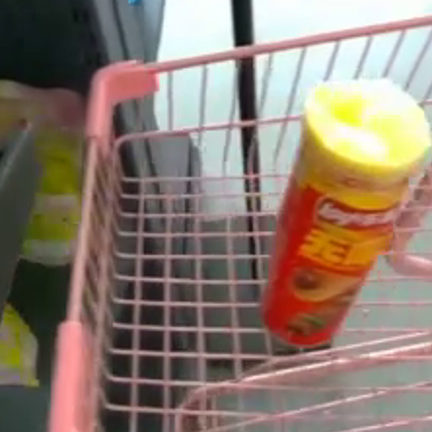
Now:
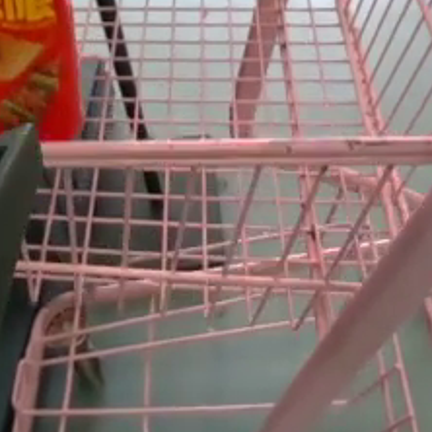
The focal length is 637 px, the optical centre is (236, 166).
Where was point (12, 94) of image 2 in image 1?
[313, 309]
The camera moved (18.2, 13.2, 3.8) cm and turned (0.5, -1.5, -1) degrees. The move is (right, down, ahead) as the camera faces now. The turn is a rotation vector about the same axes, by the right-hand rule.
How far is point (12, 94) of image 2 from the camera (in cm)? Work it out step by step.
In image 1: (313, 309)
Lens distortion: small
Corrected for the turn = (313, 309) rotated by (-0.5, 1.5, 1) degrees = (328, 317)
Parallax in x = 328 − 12 = 316 px
Pixels from centre = 328 − 236 = 92 px
Depth = (focal length × move right − pixels from centre × move ahead) ÷ parallax = (637 × 18.2 − 92 × 3.8) ÷ 316 = (11593.4 − 349.6) ÷ 316 = 11243.8 ÷ 316 = 35.6 cm
